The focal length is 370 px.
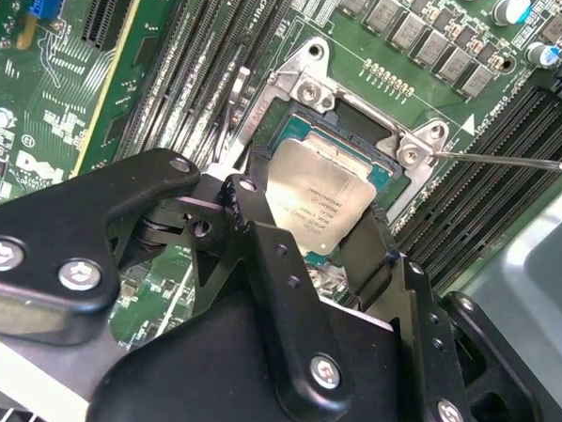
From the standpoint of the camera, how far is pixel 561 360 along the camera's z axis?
128 millimetres

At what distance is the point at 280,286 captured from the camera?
77 mm

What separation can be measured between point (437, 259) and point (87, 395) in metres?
0.155

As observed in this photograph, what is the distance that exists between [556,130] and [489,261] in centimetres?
6.5

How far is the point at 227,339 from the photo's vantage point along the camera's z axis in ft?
0.225

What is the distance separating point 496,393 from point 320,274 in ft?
0.300

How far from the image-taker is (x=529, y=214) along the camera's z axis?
0.528 feet

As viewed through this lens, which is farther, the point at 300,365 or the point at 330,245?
the point at 330,245

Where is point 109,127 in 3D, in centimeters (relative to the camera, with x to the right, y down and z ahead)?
(-5.9, -2.9, 12.8)

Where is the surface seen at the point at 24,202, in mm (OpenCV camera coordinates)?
(-48, -2, 70)

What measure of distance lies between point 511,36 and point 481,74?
1.8cm

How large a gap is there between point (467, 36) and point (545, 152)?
5.8 centimetres

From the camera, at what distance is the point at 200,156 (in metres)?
0.152

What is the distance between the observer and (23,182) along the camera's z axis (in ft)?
0.534

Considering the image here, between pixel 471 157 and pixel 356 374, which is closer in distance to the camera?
pixel 356 374

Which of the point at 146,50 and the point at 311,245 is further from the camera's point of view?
the point at 311,245

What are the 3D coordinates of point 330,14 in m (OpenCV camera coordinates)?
(0.017, -0.068, 0.128)

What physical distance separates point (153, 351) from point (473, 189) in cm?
14.2

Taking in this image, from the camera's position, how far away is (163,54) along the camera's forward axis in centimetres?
13.5

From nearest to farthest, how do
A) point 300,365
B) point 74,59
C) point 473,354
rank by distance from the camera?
point 300,365
point 473,354
point 74,59

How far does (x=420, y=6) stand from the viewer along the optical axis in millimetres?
126

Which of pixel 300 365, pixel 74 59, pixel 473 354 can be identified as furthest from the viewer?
pixel 74 59

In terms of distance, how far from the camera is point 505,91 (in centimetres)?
13.8
